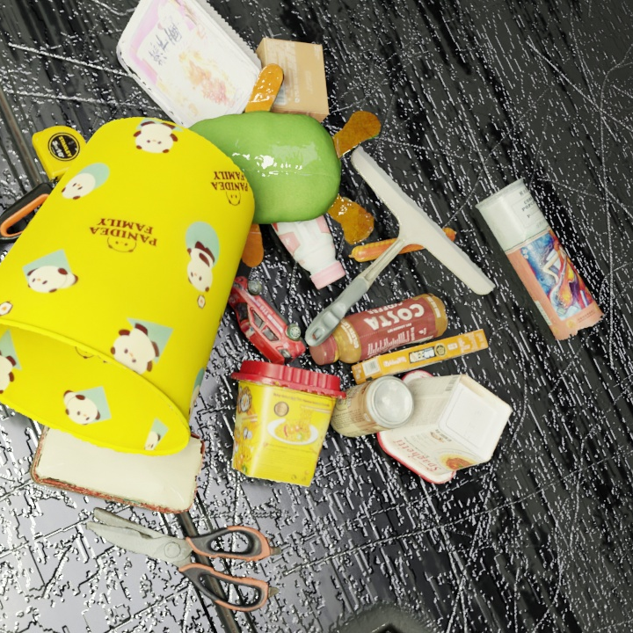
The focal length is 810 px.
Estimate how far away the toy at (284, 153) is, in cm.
90.6
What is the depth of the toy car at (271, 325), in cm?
94.5
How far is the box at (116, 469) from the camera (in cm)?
84.5
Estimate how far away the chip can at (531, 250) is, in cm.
108.4
